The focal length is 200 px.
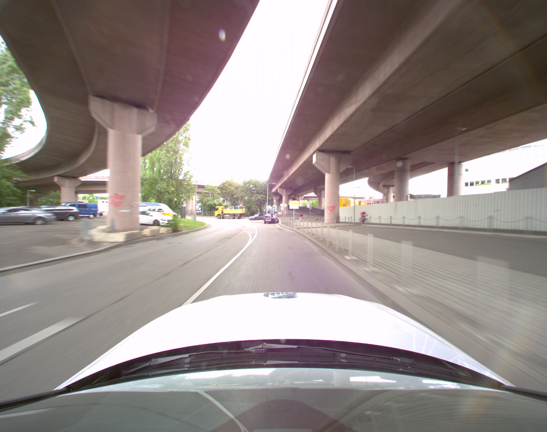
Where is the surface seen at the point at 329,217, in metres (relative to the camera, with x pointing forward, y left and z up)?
(28.04, -7.17, -0.36)

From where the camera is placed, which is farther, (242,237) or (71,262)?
(242,237)

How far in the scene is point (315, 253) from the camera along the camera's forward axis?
8332 mm

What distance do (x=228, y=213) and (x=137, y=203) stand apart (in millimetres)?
39144

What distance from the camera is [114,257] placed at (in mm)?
7608

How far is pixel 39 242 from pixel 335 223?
2525 cm

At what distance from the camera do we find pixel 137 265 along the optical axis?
6398 mm

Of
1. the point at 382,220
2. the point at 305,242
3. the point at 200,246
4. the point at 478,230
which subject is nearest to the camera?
the point at 200,246

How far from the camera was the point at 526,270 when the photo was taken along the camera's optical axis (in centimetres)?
488

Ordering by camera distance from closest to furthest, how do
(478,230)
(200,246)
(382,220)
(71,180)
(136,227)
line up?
1. (200,246)
2. (478,230)
3. (136,227)
4. (382,220)
5. (71,180)

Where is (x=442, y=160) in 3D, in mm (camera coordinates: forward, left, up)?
(32313, -26061, 8451)

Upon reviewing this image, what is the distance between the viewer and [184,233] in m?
17.9

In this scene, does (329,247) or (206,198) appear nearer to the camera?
(329,247)

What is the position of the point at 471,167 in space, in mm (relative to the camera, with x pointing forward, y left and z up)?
(56072, -53312, 12683)

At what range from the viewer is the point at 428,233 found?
41.5 feet

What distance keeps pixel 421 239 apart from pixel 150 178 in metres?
50.3

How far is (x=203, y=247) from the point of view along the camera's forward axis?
9.80m

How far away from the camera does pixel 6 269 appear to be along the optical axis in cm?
585

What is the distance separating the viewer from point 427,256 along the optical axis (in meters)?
6.94

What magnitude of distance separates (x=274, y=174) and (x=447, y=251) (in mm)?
58323

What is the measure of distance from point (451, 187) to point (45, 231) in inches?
1846

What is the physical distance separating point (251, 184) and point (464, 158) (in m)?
48.3

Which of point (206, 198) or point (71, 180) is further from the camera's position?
point (206, 198)
